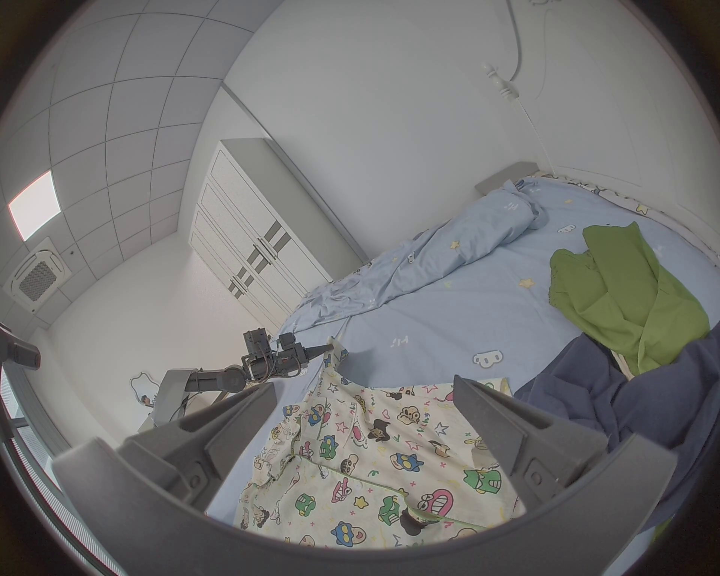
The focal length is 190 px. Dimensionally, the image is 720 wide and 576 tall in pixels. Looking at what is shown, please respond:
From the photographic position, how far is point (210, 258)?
197.6 centimetres

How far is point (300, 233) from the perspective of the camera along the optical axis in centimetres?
143.7

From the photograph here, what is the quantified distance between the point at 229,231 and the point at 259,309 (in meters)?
0.99

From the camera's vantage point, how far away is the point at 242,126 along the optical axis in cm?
136.4

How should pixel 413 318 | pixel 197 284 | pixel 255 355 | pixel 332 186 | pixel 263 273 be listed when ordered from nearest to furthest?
pixel 255 355, pixel 413 318, pixel 332 186, pixel 263 273, pixel 197 284

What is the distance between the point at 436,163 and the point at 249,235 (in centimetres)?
163.3

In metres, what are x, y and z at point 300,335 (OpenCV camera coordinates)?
(-0.329, 0.264, 1.046)

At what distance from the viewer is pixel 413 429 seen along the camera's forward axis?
10.28 inches

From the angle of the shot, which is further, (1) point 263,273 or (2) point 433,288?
(1) point 263,273

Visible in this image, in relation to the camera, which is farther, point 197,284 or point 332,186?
point 197,284

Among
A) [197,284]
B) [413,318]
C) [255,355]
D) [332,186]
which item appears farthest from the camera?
[197,284]

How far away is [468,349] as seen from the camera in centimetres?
33.0

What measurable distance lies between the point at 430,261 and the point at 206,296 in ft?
9.82

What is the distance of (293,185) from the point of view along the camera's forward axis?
1560 mm

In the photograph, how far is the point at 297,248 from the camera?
1461mm

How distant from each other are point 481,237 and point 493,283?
0.18 meters

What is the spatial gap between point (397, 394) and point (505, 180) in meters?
1.24

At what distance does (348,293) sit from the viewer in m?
0.87

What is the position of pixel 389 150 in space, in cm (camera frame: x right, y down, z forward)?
(22.7, -103.7, 127.0)

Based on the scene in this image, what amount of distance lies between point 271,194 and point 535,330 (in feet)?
5.44

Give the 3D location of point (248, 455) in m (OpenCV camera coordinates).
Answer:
(-0.342, 0.514, 0.432)

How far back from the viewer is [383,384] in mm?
399

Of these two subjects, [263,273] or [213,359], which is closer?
[263,273]
